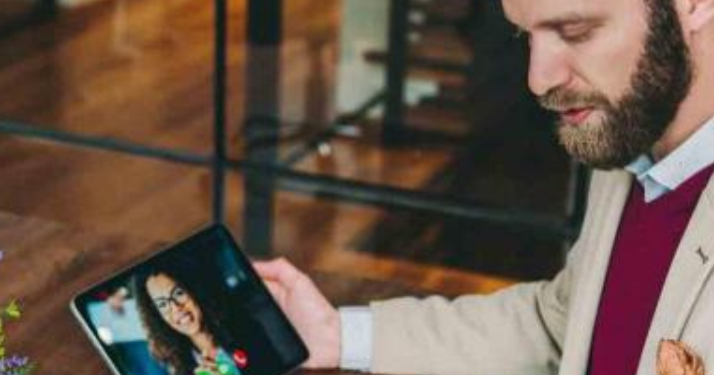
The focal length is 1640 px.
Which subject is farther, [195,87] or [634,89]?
[195,87]

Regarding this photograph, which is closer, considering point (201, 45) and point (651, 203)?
point (651, 203)

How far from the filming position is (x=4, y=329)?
83.7 inches

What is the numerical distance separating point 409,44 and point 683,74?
204cm

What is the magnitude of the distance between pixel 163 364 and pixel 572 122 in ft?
1.83

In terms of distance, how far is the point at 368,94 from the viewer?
155 inches

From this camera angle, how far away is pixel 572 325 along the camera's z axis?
1980 mm

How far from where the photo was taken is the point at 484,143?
3.86m

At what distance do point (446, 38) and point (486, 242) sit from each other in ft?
1.71

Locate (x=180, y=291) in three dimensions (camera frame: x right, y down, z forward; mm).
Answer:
(-218, 129, 2022)

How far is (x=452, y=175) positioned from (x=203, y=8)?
717 mm

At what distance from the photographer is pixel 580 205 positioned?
3.74 meters

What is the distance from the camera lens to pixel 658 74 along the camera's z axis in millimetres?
1802

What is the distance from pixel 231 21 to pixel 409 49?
1.40 feet

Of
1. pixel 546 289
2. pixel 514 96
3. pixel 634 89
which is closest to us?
pixel 634 89

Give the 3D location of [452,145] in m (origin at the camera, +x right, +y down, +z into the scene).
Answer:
(0.23, -0.10, 3.89)

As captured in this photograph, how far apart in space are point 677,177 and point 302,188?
2.22 m

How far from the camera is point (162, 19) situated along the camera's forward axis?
4074 millimetres

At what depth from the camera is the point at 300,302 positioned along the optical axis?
6.94 feet

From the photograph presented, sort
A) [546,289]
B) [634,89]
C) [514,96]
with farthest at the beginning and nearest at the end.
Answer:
[514,96] → [546,289] → [634,89]

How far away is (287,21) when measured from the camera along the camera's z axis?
3902 mm

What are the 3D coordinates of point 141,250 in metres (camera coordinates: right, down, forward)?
(-0.32, 0.09, 2.39)

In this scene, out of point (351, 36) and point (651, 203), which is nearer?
point (651, 203)
